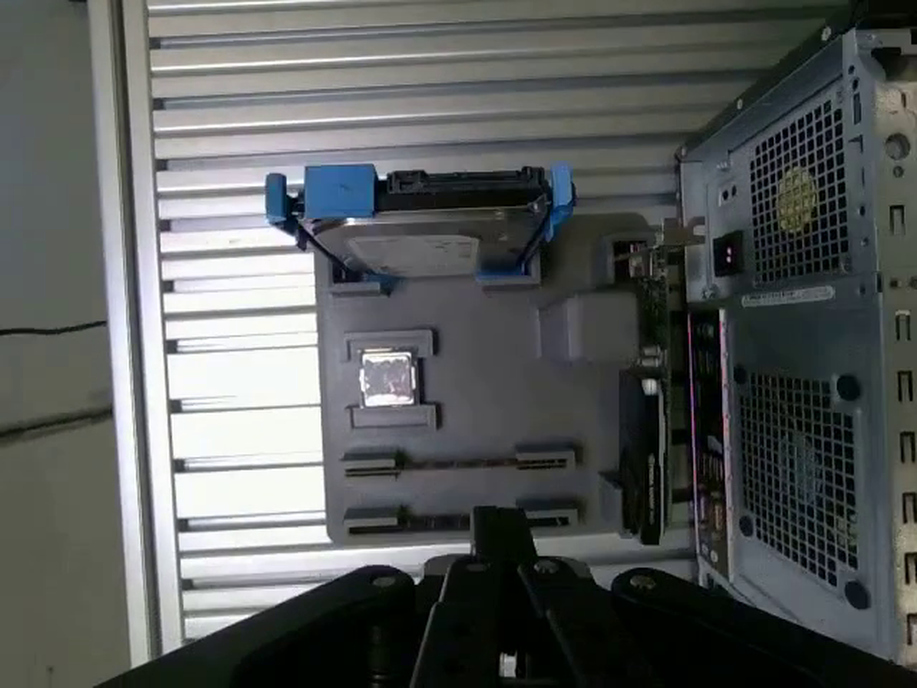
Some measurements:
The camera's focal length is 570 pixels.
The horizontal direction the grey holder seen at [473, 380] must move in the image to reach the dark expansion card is right.
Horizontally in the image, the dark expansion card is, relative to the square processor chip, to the right.
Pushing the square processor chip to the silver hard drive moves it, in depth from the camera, closer
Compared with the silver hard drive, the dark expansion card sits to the right in the photo.
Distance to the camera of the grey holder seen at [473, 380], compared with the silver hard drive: farther.
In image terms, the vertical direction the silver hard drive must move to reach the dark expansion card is down.
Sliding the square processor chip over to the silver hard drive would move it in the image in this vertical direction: up.
